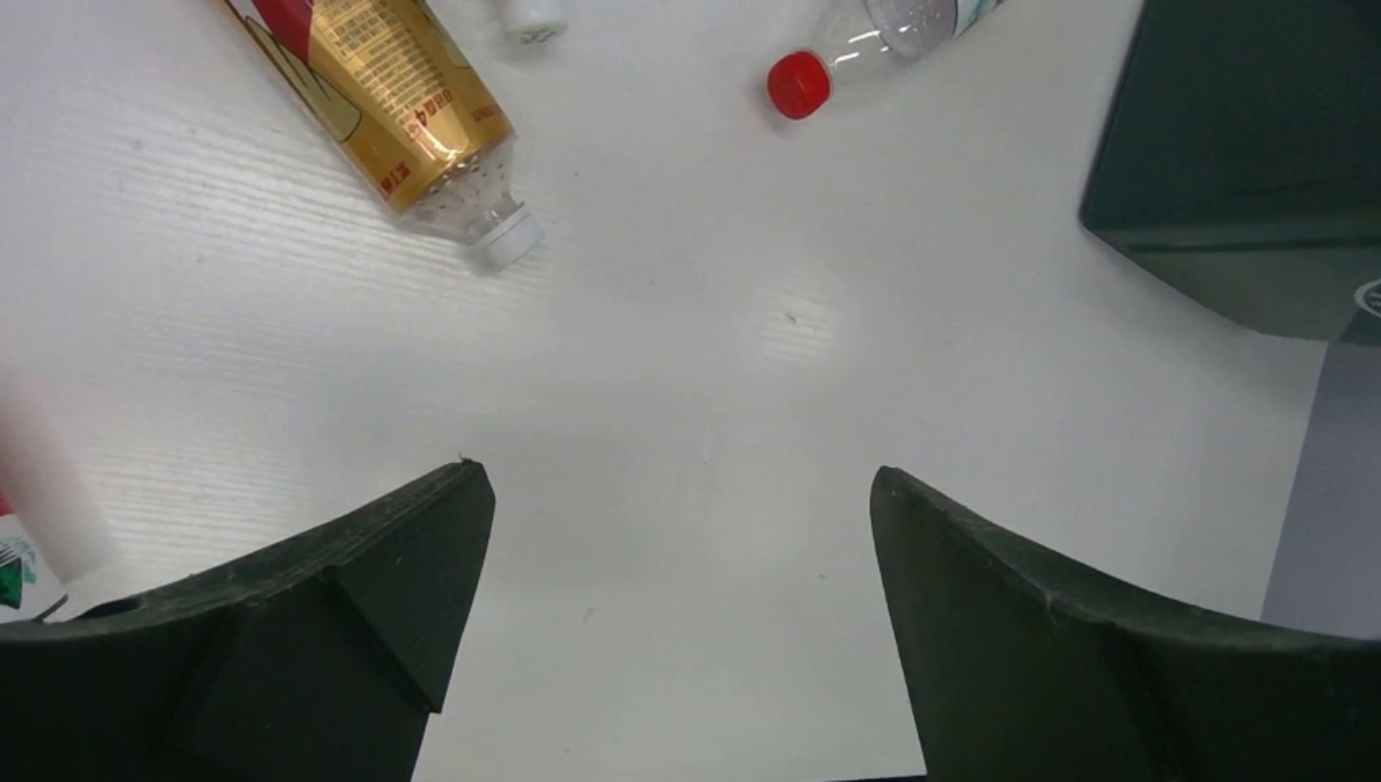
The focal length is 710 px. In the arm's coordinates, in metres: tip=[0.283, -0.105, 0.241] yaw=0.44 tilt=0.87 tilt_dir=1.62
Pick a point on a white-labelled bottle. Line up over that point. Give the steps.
White-labelled bottle: pixel (875, 36)
Going straight down, the gripper lands at: (508, 385)
Gap right in the picture ≈ 0.195 m
Gap up in the picture ≈ 0.189 m
Picture right, in the arm's axes = (cos(yaw), sin(yaw)) = (cos(0.44), sin(0.44)) = (0.905, 0.426)
Picture up, in the arm's axes = (-sin(yaw), cos(yaw)) = (-0.426, 0.905)
Move = gap right * picture right + gap up * picture up = 0.195 * (0.905, 0.426) + 0.189 * (-0.426, 0.905) = (0.096, 0.254) m
New position = tip + move = (0.283, -0.105) + (0.096, 0.254) = (0.379, 0.149) m
Distance to move = sqrt(0.096^2 + 0.254^2) = 0.272 m
Lined up to begin with (within 0.02 m)? 0.272 >= 0.02, so no
